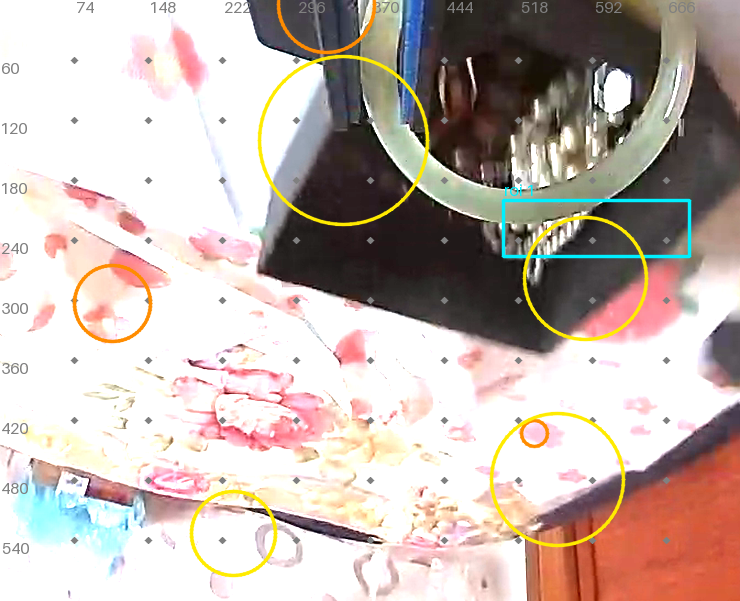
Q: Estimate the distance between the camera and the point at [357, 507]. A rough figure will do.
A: 52 inches
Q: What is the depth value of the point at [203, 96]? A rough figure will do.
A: 10 inches
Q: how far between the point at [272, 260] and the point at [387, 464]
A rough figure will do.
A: 40 inches
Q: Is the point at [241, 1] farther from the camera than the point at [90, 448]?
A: no
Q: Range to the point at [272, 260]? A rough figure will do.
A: 9 inches
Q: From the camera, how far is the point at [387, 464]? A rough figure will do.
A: 47 inches
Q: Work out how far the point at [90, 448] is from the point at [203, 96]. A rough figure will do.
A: 43 inches
